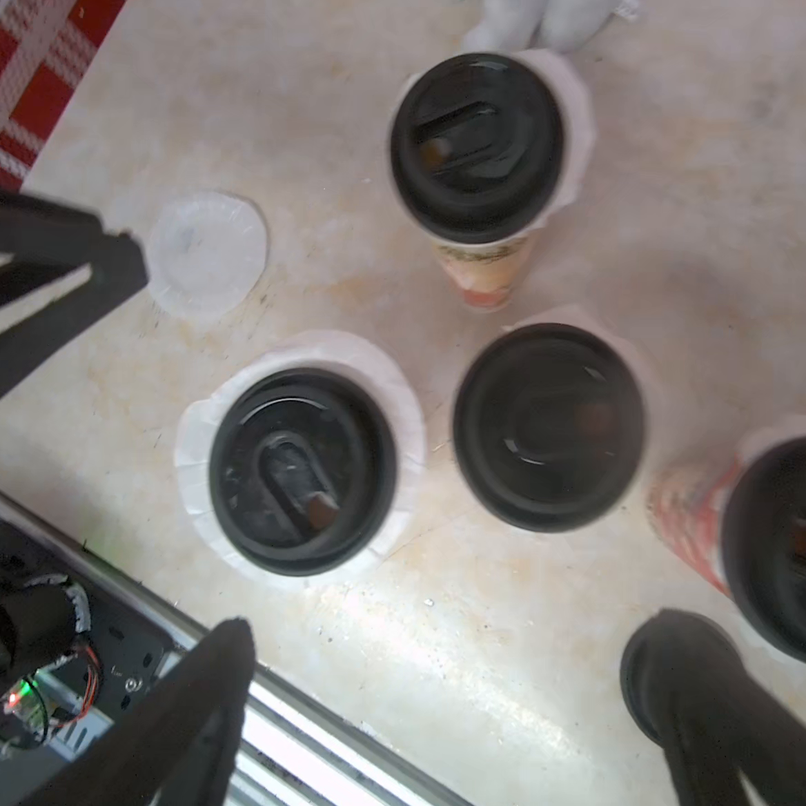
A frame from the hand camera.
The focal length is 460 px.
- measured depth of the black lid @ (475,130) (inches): 9
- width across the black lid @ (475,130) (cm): 8
